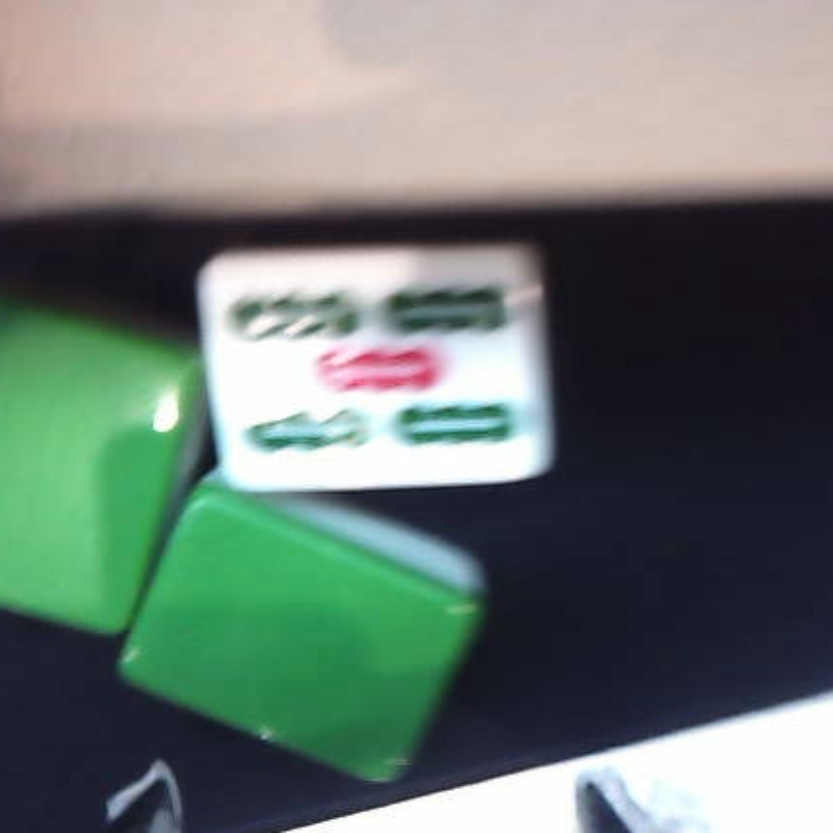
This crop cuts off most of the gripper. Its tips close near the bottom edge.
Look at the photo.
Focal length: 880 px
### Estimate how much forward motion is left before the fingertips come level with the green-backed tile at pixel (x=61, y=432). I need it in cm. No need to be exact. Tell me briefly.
About 4 cm, forward only.

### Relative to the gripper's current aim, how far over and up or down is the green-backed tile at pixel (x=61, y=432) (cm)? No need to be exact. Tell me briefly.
Jog 4 cm left and 3 cm up.

